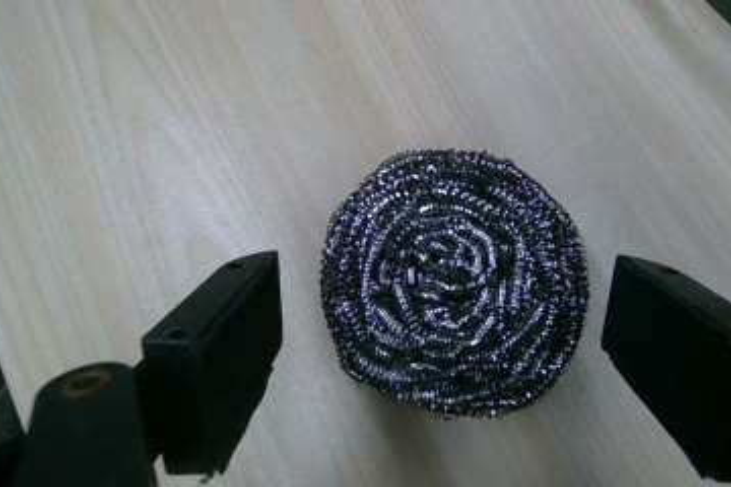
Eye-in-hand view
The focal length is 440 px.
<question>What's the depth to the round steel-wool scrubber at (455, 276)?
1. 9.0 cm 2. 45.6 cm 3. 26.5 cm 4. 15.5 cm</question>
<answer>1</answer>
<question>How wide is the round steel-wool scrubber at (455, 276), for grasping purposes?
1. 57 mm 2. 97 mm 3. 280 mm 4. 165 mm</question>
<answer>1</answer>
